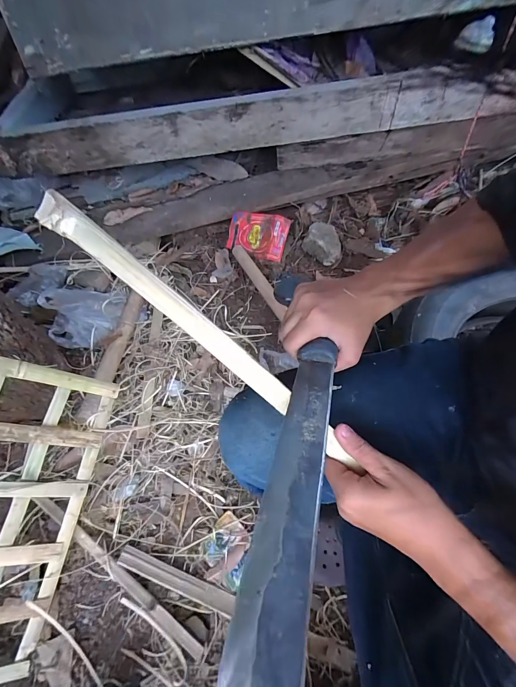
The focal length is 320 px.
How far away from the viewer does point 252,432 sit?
0.332 metres

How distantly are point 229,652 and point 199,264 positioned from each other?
979 millimetres

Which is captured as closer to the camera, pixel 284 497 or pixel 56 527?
pixel 284 497

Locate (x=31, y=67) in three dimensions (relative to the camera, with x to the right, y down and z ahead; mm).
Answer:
(-531, -647, 761)

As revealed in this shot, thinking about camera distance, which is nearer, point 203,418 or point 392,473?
point 392,473

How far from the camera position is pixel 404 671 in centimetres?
34.7

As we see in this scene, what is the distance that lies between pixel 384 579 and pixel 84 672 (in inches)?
21.85

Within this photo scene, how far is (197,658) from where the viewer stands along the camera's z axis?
21.97 inches

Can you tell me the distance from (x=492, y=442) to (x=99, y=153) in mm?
1022

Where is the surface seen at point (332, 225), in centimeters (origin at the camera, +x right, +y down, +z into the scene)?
(24.3, -38.3, 105.4)

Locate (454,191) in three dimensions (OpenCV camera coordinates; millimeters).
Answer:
(665, -516, 1102)

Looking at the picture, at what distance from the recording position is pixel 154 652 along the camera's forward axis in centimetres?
57.5

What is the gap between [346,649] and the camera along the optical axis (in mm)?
556

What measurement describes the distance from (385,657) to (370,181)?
114.3cm

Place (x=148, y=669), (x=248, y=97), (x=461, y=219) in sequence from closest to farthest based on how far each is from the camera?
(x=461, y=219) < (x=148, y=669) < (x=248, y=97)

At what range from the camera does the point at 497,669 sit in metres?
0.300

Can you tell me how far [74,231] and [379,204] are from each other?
1.076 m

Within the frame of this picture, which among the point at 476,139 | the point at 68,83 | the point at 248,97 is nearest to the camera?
the point at 248,97

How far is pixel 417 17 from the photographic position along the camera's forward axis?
2.776ft

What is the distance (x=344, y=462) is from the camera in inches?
11.86

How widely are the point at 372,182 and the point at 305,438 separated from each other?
106.4 cm

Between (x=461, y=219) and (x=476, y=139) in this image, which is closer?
(x=461, y=219)

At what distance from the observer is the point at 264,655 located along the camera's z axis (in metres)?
0.168
